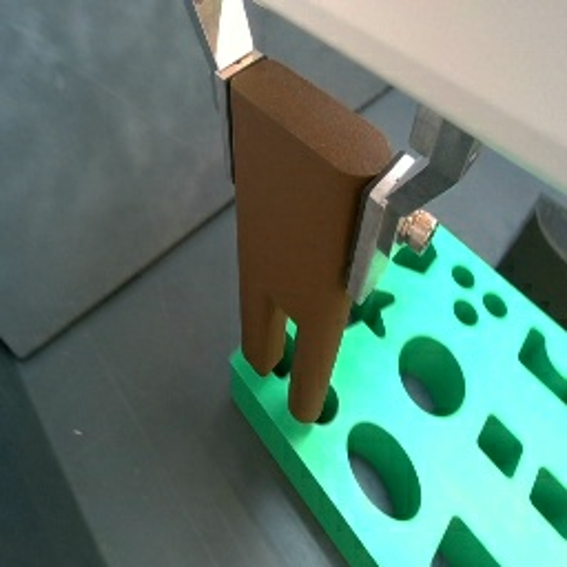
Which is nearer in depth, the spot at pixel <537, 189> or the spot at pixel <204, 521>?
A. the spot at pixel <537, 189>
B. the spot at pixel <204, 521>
B
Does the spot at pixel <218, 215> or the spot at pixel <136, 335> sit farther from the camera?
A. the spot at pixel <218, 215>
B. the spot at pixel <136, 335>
A
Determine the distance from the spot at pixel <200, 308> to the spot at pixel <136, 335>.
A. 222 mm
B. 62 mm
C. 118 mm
B
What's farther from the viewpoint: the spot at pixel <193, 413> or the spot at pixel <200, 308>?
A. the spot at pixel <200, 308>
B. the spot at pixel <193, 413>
A
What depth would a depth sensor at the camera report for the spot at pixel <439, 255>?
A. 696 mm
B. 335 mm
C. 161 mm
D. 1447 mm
B
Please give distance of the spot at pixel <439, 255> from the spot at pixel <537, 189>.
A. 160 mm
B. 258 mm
B
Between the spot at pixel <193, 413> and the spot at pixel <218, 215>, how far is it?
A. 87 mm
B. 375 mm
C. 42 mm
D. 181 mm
D
